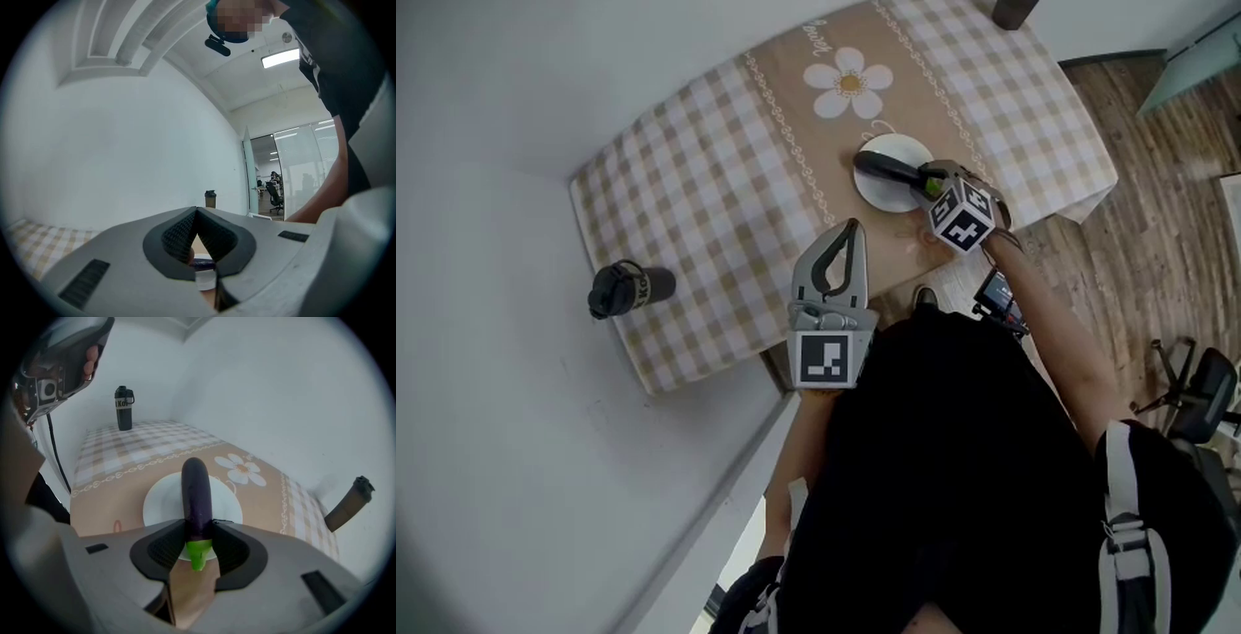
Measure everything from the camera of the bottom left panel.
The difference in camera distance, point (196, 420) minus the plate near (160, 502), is 0.429 metres.
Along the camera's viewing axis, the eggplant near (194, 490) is 0.112 metres out.
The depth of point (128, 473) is 0.192 metres.
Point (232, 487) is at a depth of 0.231 metres.
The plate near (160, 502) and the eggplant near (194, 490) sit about 0.080 metres from each other.
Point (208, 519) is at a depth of 0.105 metres.
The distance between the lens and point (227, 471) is 0.278 metres.
